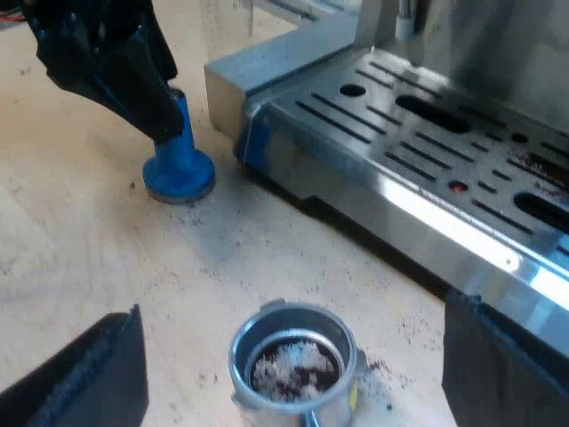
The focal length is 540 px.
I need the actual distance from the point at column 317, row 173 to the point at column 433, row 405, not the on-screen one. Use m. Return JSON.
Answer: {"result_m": 0.150}
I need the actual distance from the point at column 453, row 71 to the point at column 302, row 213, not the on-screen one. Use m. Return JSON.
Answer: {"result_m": 0.148}
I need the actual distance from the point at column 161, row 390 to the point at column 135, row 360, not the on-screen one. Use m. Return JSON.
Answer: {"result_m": 0.190}
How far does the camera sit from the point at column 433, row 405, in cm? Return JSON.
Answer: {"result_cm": 27.5}
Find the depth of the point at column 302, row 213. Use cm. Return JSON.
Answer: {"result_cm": 37.5}
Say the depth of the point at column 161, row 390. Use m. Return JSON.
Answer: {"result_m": 0.279}
